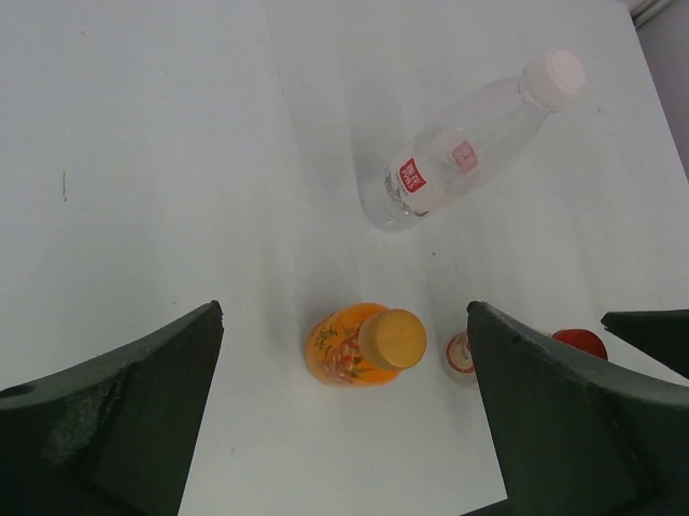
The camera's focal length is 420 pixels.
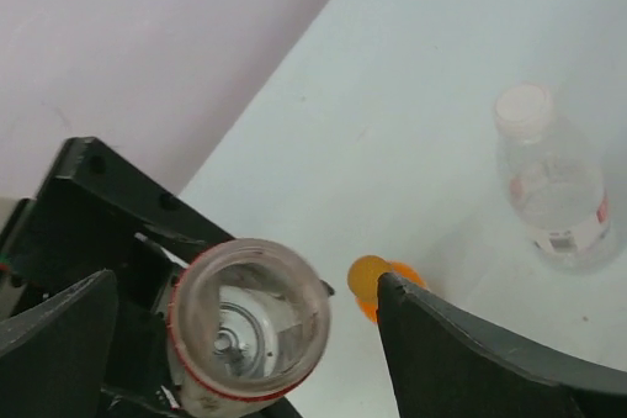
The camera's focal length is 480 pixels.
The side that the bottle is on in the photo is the right.
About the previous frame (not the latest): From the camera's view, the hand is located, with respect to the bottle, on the left.
